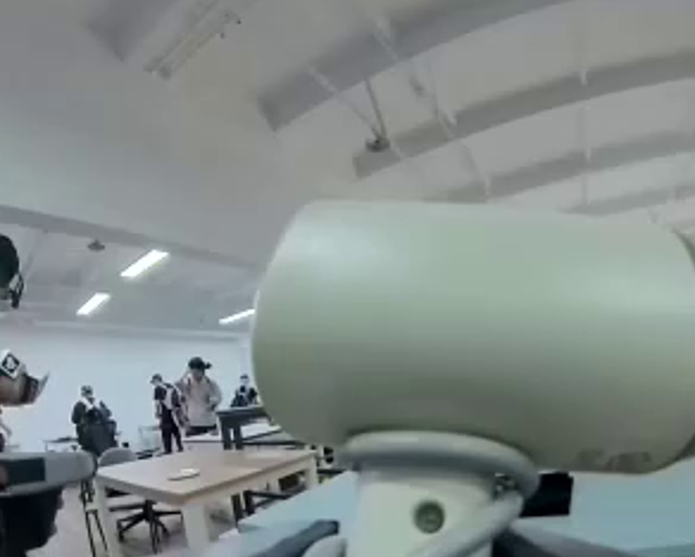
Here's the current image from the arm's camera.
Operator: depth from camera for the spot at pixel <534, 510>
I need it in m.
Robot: Close to 0.575 meters.
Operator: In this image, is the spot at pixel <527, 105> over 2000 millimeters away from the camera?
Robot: Yes
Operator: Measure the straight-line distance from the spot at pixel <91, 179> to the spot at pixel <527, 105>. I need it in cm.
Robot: The distance is about 390.7 centimeters.
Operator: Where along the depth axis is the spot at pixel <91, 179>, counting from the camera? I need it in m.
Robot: 2.083 meters or so.
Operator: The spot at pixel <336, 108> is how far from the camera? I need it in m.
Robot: About 3.581 meters from the camera.
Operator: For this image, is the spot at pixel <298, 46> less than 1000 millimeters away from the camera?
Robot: No
